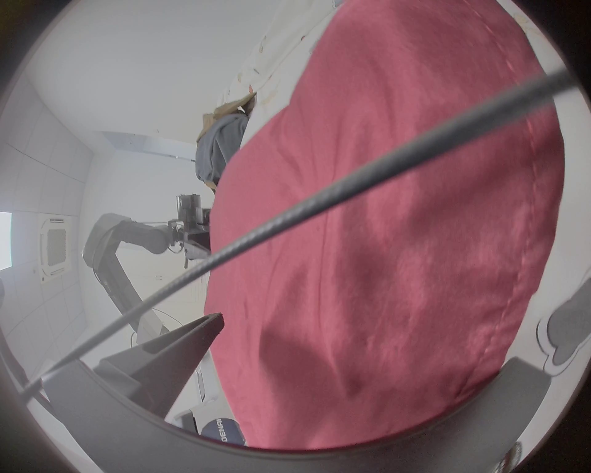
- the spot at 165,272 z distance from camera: 2.086 m
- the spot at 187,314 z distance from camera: 2.119 m
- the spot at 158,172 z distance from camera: 2.398 m
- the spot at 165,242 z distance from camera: 0.292 m
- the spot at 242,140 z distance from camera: 0.446 m
